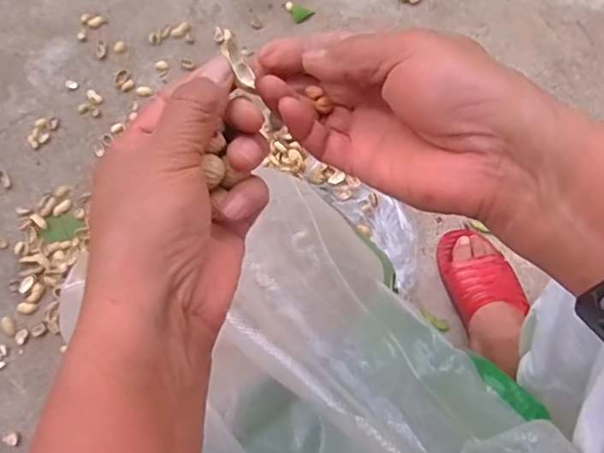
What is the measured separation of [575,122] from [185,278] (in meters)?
0.17

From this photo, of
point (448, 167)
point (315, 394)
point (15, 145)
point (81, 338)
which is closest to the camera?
point (81, 338)

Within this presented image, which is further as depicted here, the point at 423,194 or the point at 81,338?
the point at 423,194

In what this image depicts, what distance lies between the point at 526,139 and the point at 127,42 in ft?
2.74

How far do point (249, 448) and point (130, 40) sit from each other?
2.420ft

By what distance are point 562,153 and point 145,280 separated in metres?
0.17

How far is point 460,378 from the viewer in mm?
362

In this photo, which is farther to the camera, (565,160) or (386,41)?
(386,41)

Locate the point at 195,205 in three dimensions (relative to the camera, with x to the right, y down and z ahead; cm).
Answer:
(-4.3, -0.9, 21.5)

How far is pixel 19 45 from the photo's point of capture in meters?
0.90

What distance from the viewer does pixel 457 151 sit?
0.22m

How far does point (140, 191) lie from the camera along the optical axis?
20.9 centimetres

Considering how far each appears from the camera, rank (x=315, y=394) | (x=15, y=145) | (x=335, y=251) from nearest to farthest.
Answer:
(x=315, y=394)
(x=335, y=251)
(x=15, y=145)

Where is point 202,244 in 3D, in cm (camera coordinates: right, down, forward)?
(-4.1, 0.7, 21.5)

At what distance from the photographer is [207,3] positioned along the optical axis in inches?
36.22

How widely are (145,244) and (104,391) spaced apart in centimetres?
5.5

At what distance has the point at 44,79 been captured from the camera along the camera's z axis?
2.870 ft

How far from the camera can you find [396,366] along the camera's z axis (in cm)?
39.2

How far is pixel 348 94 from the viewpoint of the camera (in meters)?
0.29

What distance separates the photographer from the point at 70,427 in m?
0.18

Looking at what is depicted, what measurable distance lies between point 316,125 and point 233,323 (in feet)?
0.64

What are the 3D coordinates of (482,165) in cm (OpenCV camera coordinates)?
(7.4, -2.5, 21.8)

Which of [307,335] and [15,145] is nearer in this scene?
[307,335]
